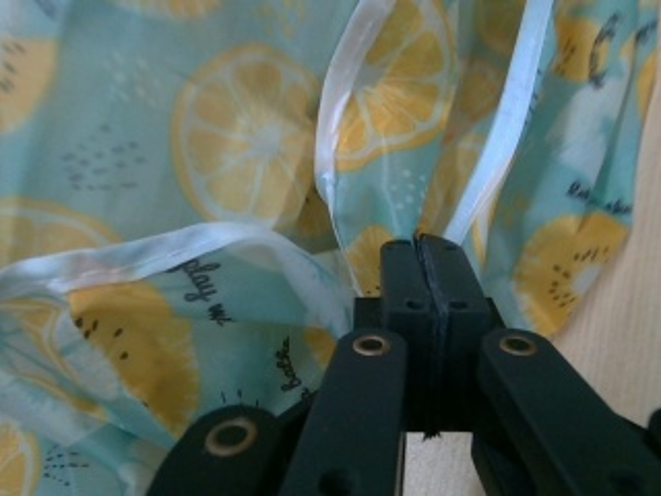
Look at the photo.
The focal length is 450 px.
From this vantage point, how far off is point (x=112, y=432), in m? The depth is 0.132 m.
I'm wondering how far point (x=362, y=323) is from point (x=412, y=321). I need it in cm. They're about 1.4 cm apart.
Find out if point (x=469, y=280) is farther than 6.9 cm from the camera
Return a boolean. true
